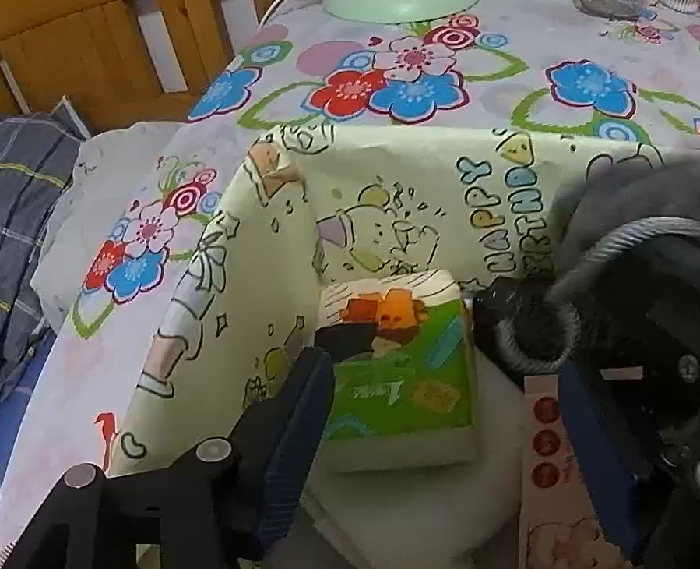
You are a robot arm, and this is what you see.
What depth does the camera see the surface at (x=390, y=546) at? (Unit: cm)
13.9 cm.
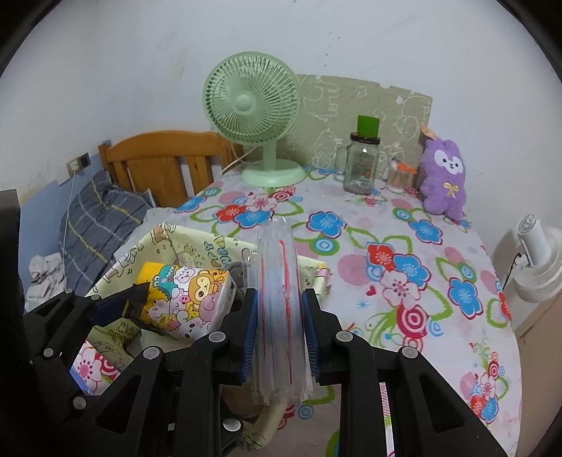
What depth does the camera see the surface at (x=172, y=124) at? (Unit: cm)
68.4 cm.
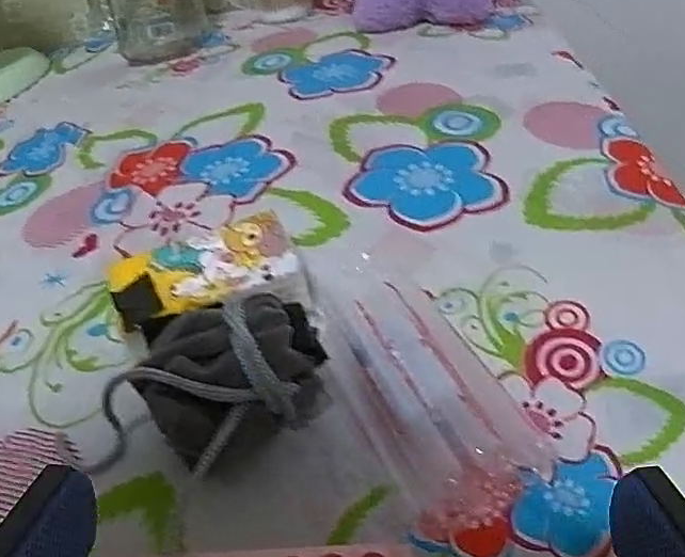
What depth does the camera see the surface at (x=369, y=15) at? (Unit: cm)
51.8 cm.
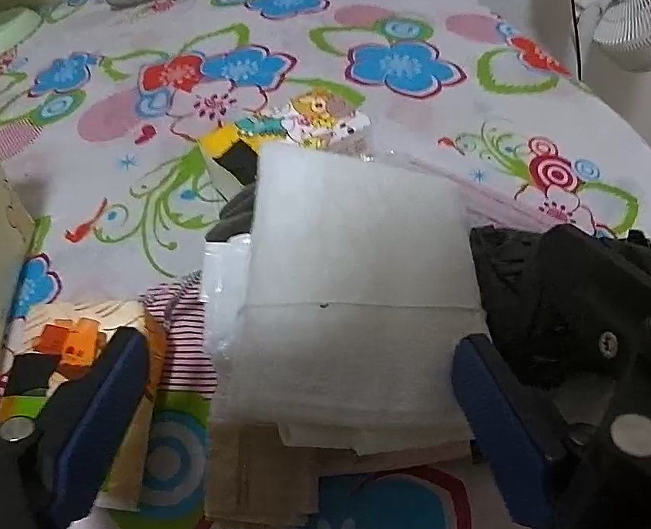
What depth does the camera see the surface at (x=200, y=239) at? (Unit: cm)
21.2 cm.
